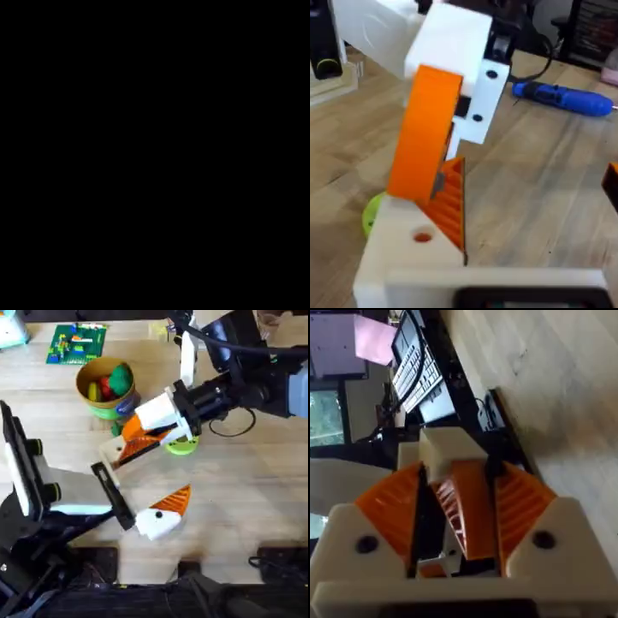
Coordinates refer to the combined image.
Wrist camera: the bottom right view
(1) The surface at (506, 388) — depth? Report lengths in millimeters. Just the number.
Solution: 480
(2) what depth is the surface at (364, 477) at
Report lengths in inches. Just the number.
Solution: 11.0
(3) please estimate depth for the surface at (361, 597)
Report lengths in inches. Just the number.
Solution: 3.7
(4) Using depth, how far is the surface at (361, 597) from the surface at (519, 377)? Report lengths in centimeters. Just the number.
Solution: 40.1
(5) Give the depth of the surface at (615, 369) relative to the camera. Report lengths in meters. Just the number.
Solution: 0.297
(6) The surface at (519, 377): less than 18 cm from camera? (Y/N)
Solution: N
